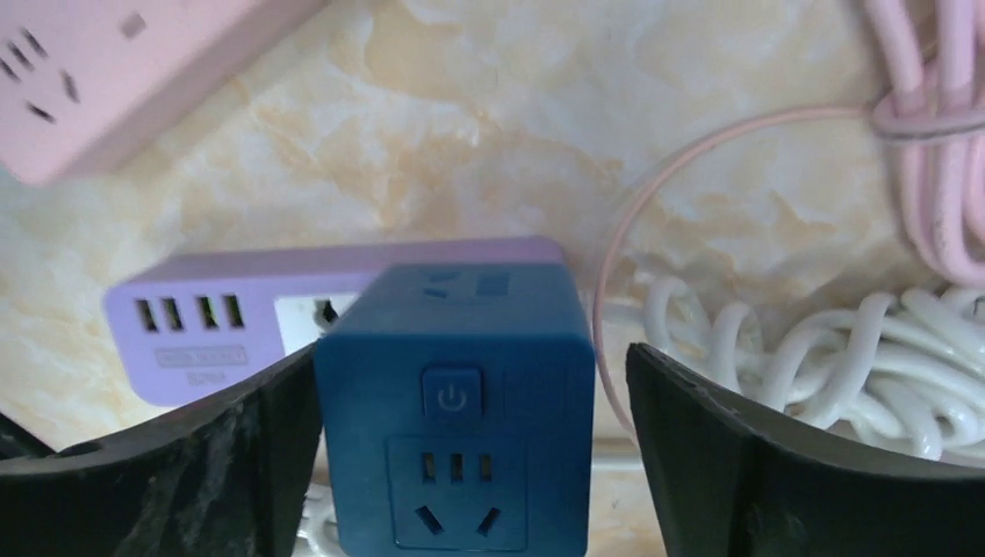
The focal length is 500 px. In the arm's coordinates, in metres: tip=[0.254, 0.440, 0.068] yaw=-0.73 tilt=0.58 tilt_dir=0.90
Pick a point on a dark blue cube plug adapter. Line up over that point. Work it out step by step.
Dark blue cube plug adapter: at (459, 395)
Spot straight below the gripper: (479, 351)
Error right in the picture ≈ -0.002 m
Error up in the picture ≈ 0.011 m (measured parallel to the ground, though from here the point appears below the landing spot)
Picture right, in the arm's axes = (cos(yaw), sin(yaw)) = (cos(-0.73), sin(-0.73)) = (0.745, -0.667)
Picture up, in the arm's axes = (-sin(yaw), cos(yaw)) = (0.667, 0.745)
Move = error right × picture right + error up × picture up = -0.002 × (0.745, -0.667) + 0.011 × (0.667, 0.745) = (0.006, 0.010) m
New position = tip + move = (0.254, 0.440) + (0.006, 0.010) = (0.260, 0.450) m
Length of the move = √(0.006² + 0.010²) = 0.012 m
Lined up already (within 0.02 m)? 0.012 < 0.02, so yes
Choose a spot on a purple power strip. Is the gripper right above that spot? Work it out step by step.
Purple power strip: at (221, 337)
Spot straight below the gripper: (479, 351)
Error right in the picture ≈ -0.090 m
Error up in the picture ≈ -0.006 m (measured parallel to the ground, though from here the point appears above the landing spot)
Picture right, in the arm's axes = (cos(yaw), sin(yaw)) = (cos(-0.73), sin(-0.73)) = (0.745, -0.667)
Picture up, in the arm's axes = (-sin(yaw), cos(yaw)) = (0.667, 0.745)
Move = error right × picture right + error up × picture up = -0.090 × (0.745, -0.667) + (-0.006) × (0.667, 0.745) = (-0.071, 0.056) m
New position = tip + move = (0.254, 0.440) + (-0.071, 0.056) = (0.183, 0.496) m
Length of the move = √((-0.071)² + 0.056²) = 0.090 m
Lined up (within 0.02 m)? 0.090 ≥ 0.02, so no
